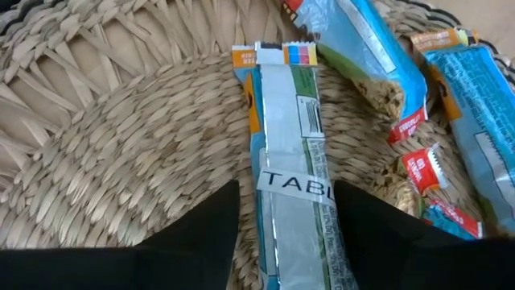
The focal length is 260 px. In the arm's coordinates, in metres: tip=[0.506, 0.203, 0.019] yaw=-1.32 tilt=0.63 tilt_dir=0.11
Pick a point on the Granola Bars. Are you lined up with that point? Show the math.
Granola Bars: pixel (291, 193)
Where the gripper would land if lowered straight down: (286, 189)
Error right in the picture: about -0.001 m
Error up in the picture: about -0.003 m
Picture right, in the arm's axes = (cos(yaw), sin(yaw)) = (cos(-1.32), sin(-1.32)) = (0.248, -0.969)
Picture up, in the arm's axes = (-sin(yaw), cos(yaw)) = (0.969, 0.248)
Move = error right * picture right + error up * picture up = -0.001 * (0.248, -0.969) + (-0.003) * (0.969, 0.248) = (-0.003, 0.000) m
Goal = tip + move = (0.506, 0.203) + (-0.003, 0.000) = (0.503, 0.203) m
Distance to move = sqrt((-0.003)^2 + 0.000^2) = 0.003 m
Lined up (within 0.02 m)? 0.003 < 0.02, so yes
